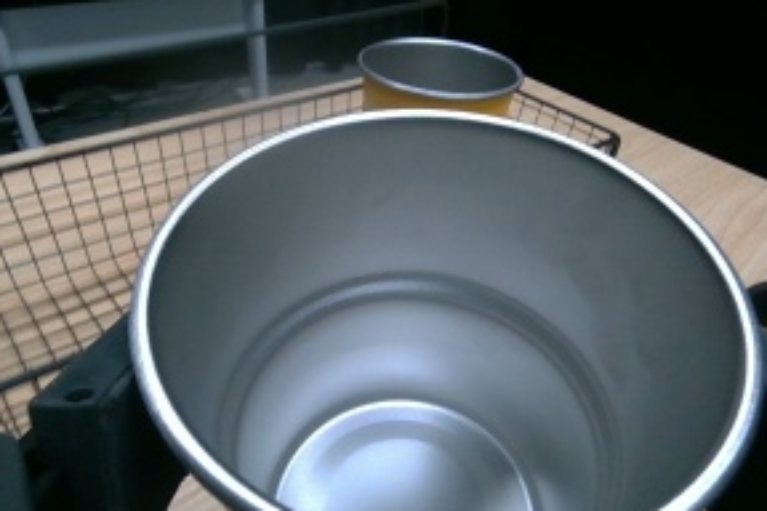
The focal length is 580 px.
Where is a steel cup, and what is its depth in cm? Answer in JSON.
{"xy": [443, 371], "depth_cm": 12.2}
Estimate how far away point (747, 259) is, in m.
0.384
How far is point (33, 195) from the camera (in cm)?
39.0
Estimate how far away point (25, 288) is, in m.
0.316
